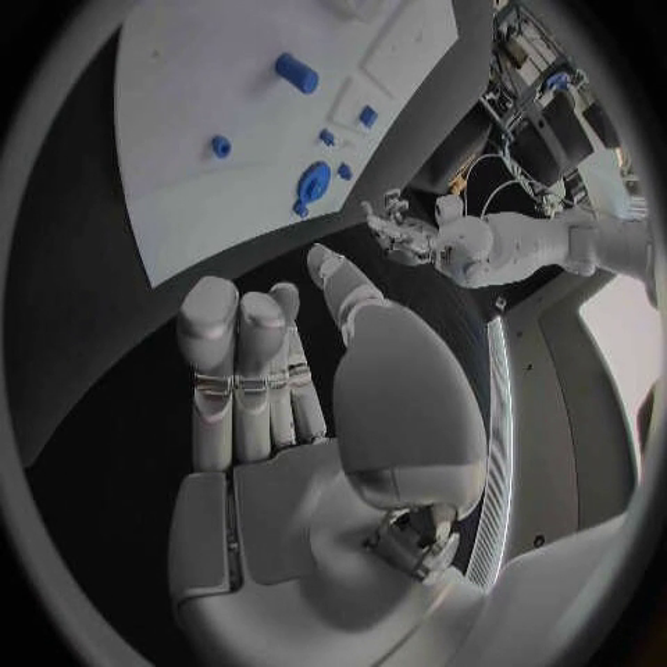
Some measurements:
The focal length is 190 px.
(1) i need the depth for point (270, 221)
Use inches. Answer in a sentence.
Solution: The photo places point (270, 221) at a depth of 10.2in.
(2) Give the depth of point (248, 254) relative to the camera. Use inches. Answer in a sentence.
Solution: Seen from the camera, point (248, 254) lies at a depth of 11.4in.
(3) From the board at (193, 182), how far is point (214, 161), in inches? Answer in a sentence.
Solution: A straight line from the board at (193, 182) to point (214, 161) would be 1.1in long.
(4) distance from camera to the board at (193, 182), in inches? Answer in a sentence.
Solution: The board at (193, 182) is at a depth of 4.8in.
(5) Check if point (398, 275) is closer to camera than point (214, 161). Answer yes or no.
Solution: No.
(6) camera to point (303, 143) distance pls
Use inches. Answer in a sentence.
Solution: Measured from the camera, point (303, 143) is 7.1in away.
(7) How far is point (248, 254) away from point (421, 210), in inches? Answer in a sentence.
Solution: The segment joining point (248, 254) and point (421, 210) has a length of 106.2in.
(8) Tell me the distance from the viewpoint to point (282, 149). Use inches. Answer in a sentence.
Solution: The depth of point (282, 149) is 6.6in.
